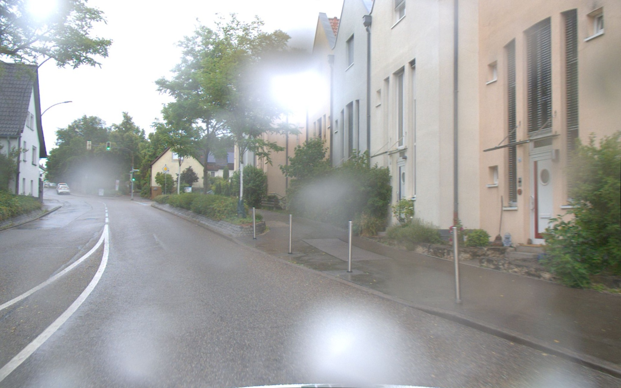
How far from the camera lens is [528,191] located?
1249cm

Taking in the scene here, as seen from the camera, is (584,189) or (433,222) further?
(433,222)

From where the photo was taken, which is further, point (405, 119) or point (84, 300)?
point (405, 119)

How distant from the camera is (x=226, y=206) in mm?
20469

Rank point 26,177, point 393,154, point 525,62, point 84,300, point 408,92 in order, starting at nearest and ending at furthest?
point 84,300 → point 525,62 → point 408,92 → point 393,154 → point 26,177

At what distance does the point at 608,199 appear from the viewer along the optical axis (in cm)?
782

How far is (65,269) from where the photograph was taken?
34.8ft

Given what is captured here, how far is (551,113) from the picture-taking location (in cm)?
1183

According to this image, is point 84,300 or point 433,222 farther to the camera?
point 433,222

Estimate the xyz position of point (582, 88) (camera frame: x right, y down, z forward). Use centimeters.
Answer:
(546, -200, 1068)

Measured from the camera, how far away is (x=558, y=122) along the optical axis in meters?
11.4

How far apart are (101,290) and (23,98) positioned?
104 ft

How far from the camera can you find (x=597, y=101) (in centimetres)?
1032

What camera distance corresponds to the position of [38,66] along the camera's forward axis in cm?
2013

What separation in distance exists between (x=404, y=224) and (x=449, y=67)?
4.36m

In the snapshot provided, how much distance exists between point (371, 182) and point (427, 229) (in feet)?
12.9

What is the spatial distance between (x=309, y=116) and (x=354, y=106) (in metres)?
8.28

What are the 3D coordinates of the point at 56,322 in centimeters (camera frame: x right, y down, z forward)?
(-314, 152, 633)

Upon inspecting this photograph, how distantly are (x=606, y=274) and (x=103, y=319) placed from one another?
728 cm

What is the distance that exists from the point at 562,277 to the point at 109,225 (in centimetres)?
1940

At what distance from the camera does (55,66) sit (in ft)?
57.6

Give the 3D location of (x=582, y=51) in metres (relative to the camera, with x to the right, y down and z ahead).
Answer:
(5.47, -2.72, 10.69)

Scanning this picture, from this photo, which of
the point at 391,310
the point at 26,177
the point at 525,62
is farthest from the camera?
the point at 26,177
